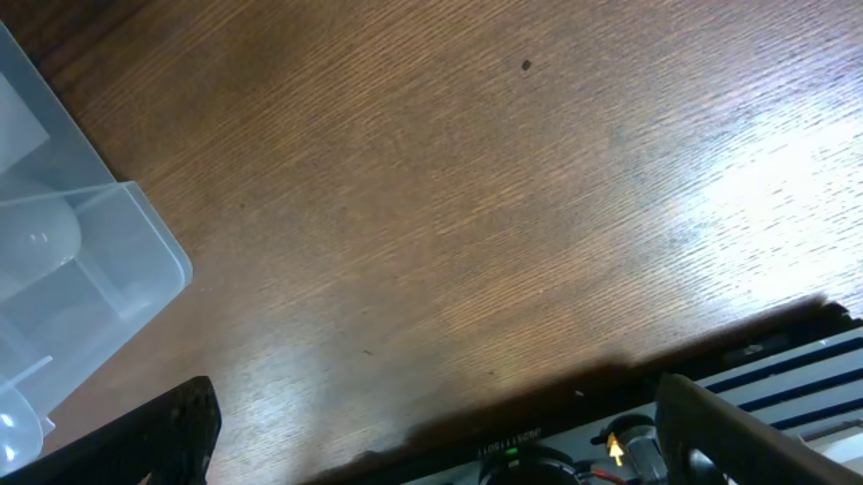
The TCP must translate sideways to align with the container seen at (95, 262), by 8.8 inches to the left.
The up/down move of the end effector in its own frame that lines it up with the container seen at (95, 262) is 2.5 inches down.
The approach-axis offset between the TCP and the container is 7.3 inches.
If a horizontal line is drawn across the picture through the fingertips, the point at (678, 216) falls above it.
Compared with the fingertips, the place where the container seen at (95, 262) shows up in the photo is higher.
